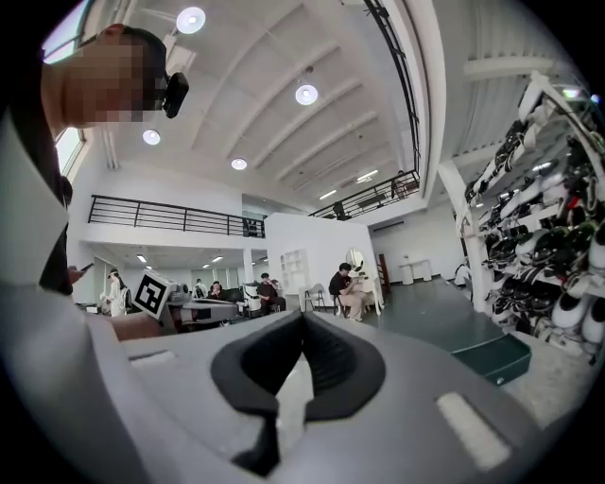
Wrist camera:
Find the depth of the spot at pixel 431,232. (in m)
4.23
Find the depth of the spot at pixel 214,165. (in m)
5.23
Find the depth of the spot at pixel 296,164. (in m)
6.51
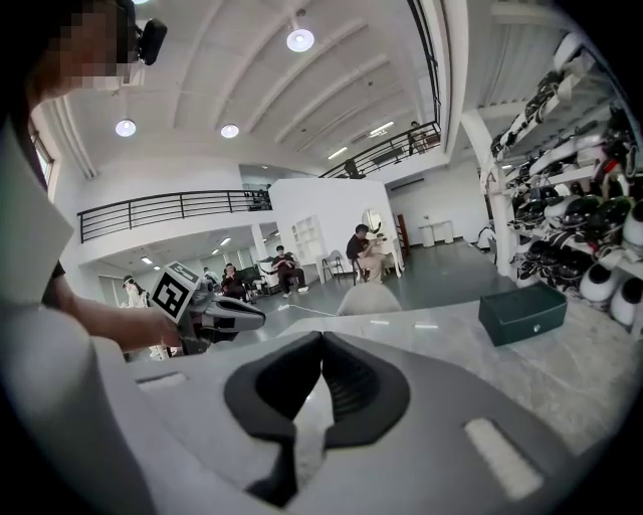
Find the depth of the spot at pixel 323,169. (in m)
8.46
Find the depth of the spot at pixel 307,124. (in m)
5.45
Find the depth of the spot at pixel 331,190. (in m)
3.98
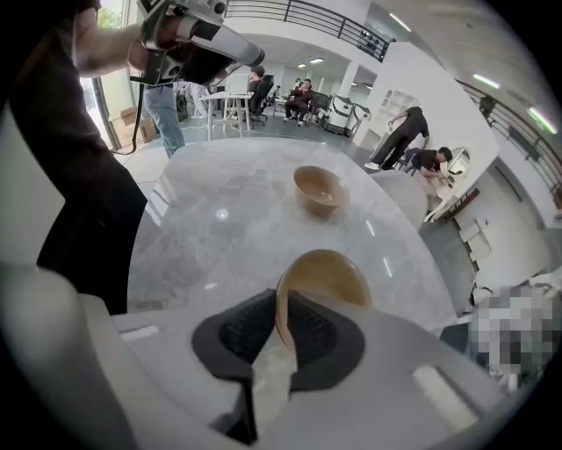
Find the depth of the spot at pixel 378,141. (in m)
2.94
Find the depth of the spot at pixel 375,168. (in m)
2.46
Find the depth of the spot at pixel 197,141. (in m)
1.88
